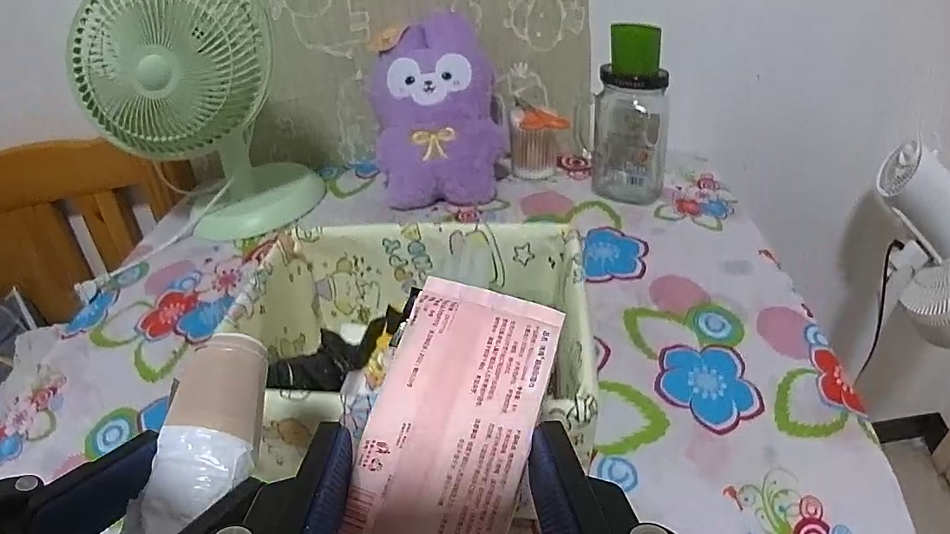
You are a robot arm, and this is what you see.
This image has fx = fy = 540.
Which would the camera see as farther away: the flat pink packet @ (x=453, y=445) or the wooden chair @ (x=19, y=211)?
The wooden chair.
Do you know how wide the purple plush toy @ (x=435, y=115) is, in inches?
~5.2 in.
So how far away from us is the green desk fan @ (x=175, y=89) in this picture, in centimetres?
~41.4 cm.
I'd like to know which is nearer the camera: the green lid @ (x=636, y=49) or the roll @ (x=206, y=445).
The roll.
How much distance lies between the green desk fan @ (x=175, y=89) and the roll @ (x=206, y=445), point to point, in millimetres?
~406 mm.
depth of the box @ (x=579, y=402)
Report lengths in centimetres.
~21.1 cm.
